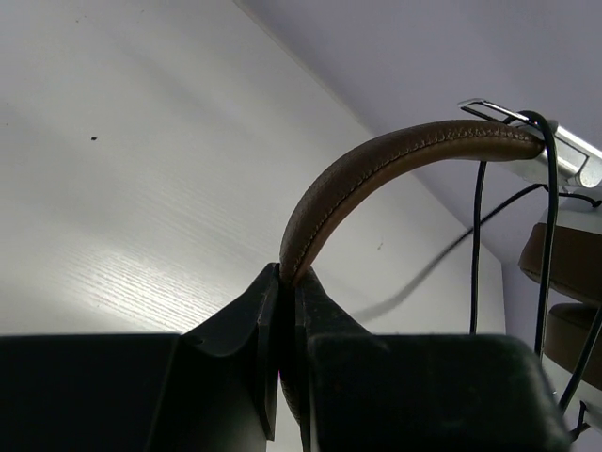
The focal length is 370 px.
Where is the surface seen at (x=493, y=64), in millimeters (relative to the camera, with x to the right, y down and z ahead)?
(259, -227, 497)

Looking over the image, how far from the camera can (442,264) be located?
679 mm

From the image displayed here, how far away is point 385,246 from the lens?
567 mm

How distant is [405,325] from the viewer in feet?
1.802

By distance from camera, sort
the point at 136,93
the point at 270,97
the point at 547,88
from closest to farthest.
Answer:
the point at 136,93 → the point at 270,97 → the point at 547,88

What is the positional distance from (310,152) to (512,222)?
51.2cm

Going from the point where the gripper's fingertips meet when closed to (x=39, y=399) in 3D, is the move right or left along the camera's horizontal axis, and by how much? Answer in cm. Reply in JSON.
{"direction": "left", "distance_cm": 1.6}

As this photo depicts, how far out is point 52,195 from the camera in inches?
11.00

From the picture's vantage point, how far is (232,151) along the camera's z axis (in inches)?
16.23

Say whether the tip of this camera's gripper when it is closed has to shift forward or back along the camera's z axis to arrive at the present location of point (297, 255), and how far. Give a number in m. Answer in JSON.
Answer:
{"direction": "back", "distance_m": 0.031}

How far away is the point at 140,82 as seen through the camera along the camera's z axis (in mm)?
355

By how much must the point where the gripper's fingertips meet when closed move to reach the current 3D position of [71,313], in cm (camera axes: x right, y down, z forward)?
(-16.5, 4.4, 11.9)

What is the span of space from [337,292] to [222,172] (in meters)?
0.204

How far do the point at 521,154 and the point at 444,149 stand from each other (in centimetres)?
3.0

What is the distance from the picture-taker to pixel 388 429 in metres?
0.029

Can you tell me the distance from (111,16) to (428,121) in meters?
0.462

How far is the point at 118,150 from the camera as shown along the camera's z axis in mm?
324

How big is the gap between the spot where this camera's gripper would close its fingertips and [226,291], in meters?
0.226

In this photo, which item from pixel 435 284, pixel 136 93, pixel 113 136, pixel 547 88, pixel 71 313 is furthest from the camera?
pixel 435 284

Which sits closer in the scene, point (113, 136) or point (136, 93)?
point (113, 136)

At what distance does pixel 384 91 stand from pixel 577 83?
0.258m

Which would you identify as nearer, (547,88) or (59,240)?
(59,240)

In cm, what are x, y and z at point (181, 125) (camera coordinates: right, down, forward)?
(-12.5, -10.8, 37.4)

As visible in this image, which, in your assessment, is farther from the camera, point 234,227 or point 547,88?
point 547,88

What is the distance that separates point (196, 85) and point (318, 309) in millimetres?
375

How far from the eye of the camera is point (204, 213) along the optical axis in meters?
0.367

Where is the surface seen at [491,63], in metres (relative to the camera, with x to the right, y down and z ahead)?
(0.256, -0.228, 0.496)
